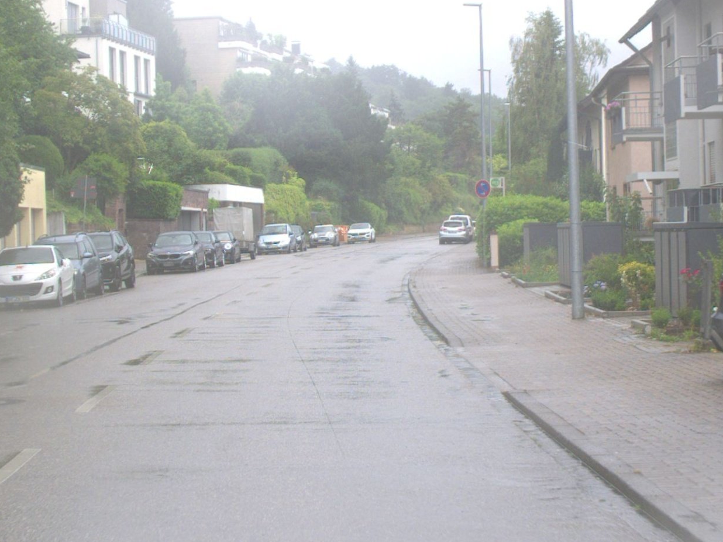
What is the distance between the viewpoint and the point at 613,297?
123ft

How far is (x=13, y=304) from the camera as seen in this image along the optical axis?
43.8 meters

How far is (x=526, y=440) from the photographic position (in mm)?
16083

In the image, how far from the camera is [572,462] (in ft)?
47.5

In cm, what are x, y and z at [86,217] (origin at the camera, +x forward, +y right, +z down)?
(7803, -1075, -210)

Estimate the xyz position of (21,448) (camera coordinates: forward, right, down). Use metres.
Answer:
(14.99, -2.55, 1.33)

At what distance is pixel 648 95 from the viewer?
6453cm

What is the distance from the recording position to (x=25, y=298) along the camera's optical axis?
43.6 metres

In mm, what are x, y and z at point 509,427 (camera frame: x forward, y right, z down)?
(17283, 1273, 1333)

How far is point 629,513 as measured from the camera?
38.6ft

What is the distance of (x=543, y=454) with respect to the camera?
50.2 feet

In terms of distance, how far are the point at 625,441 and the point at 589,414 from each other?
246 cm

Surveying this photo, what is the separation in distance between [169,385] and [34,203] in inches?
1475

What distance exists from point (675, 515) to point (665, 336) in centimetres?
1607

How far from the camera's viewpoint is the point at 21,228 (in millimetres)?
58731

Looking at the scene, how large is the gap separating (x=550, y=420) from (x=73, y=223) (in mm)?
58921
